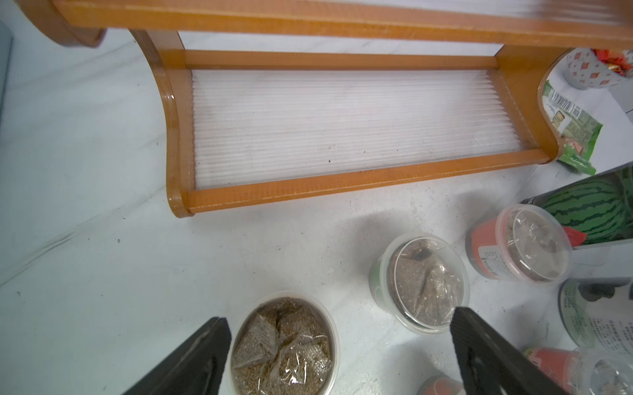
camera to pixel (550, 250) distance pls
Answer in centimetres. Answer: 21.9 centimetres
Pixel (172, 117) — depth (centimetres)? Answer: 19.9 centimetres
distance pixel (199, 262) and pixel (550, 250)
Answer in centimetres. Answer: 34.2 centimetres
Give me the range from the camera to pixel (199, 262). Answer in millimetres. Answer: 210 millimetres
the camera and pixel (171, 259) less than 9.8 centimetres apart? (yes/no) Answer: no
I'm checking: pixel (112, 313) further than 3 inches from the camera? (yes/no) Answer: yes
